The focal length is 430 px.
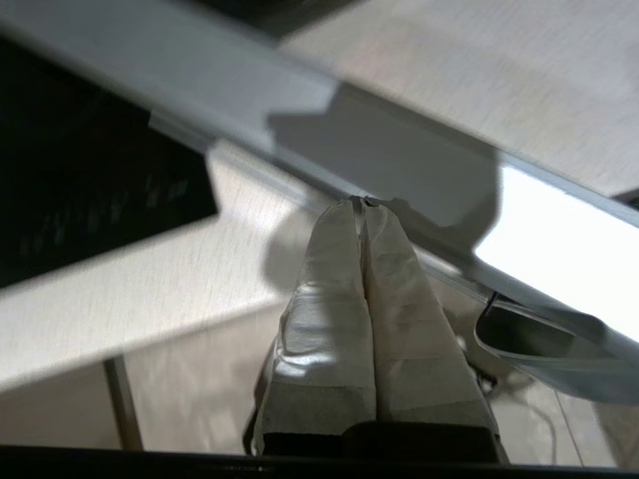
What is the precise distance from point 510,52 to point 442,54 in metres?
0.059

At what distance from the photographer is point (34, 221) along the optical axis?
0.482m

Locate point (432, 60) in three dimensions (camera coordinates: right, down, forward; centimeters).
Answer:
(10.6, -16.8, 40.2)

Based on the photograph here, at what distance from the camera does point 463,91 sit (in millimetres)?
394

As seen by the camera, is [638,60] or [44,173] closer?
[638,60]

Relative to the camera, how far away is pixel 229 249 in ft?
1.410

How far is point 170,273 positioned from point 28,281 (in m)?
0.179

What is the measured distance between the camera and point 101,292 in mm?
459

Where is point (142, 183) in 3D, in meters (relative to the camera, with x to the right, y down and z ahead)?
(-0.187, -0.060, 0.452)

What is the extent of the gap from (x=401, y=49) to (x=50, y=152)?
40.0 cm

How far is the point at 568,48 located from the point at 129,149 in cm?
43.7

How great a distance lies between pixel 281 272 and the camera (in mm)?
417

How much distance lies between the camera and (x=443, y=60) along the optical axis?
400 millimetres

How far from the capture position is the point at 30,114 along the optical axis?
495 millimetres

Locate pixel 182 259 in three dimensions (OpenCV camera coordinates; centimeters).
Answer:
(-14.2, 2.0, 44.0)

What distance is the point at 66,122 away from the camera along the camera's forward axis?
18.94 inches

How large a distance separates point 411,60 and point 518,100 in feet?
0.341

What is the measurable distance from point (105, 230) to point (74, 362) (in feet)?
0.487

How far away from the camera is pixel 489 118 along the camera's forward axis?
15.23 inches
